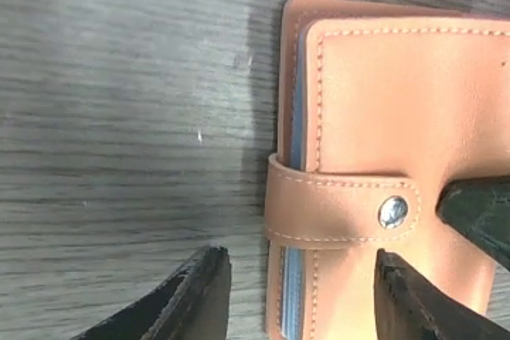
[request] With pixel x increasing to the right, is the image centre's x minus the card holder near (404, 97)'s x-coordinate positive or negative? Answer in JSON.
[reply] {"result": "negative"}
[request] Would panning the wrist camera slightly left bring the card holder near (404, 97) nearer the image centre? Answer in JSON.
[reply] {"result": "no"}
